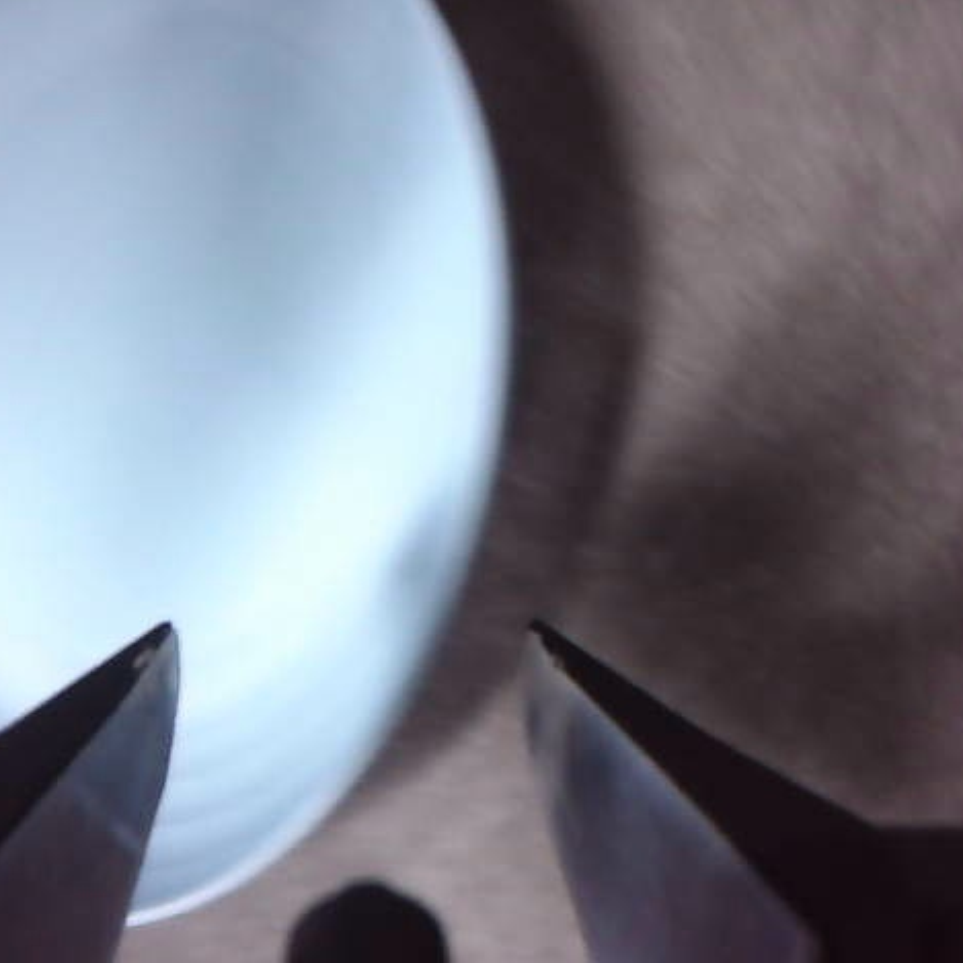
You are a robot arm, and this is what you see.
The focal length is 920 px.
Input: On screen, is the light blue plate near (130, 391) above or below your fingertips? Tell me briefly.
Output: The light blue plate near (130, 391) appears above the fingertips in the picture.
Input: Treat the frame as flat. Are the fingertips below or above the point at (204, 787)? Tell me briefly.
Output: In the frame, the fingertips are above the point at (204, 787).
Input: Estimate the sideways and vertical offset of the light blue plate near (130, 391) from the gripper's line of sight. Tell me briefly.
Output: 4.7 centimeters to the left and 1.7 centimeters up, roughly.
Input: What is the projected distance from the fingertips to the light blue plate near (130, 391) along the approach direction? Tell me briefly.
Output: Around 7.3 centimeters forward.
